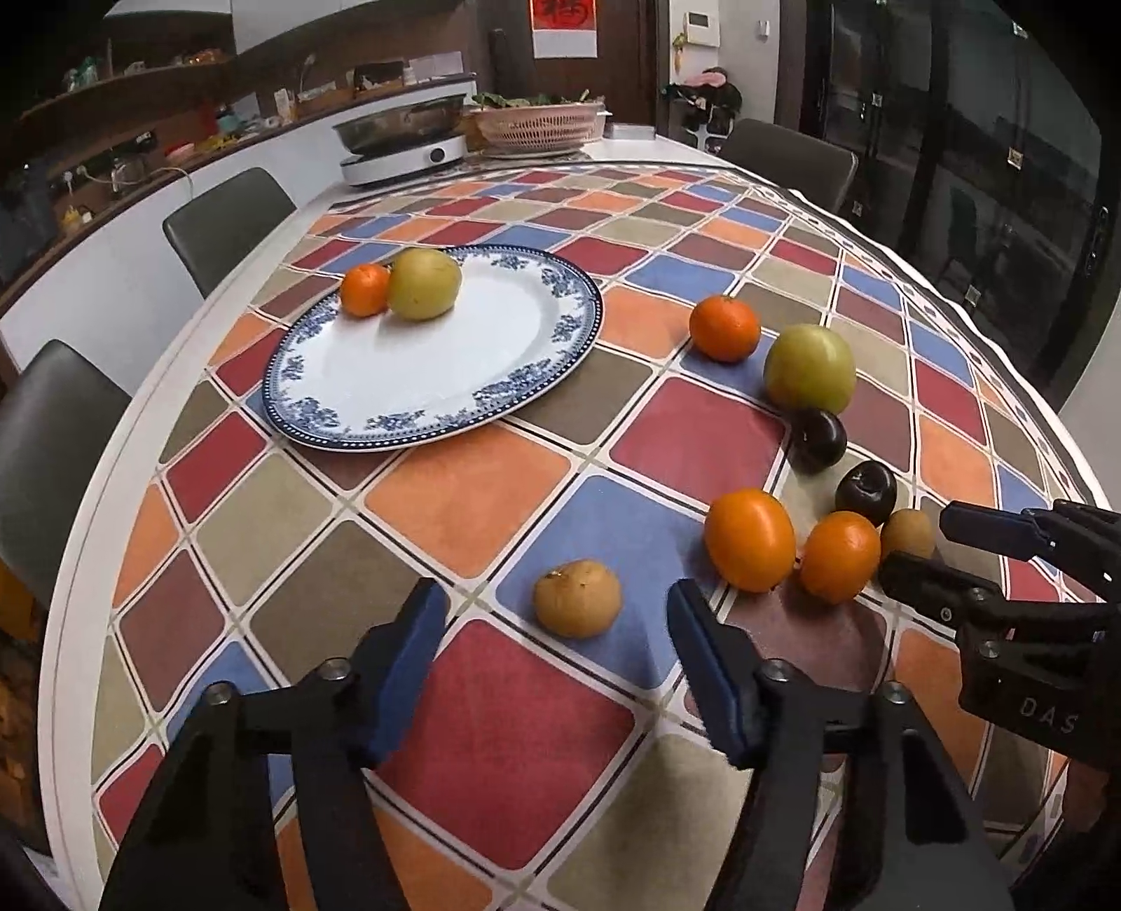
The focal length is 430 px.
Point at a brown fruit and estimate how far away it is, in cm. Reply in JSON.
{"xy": [578, 599], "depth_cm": 12.4}
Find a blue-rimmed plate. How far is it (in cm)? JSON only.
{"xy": [387, 380], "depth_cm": 22.2}
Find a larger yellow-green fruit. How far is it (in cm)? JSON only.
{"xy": [807, 371], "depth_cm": 16.8}
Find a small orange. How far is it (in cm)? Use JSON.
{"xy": [749, 530], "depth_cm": 12.9}
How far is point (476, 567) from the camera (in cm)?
15.5
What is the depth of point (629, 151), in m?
0.674
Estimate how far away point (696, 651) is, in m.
0.093
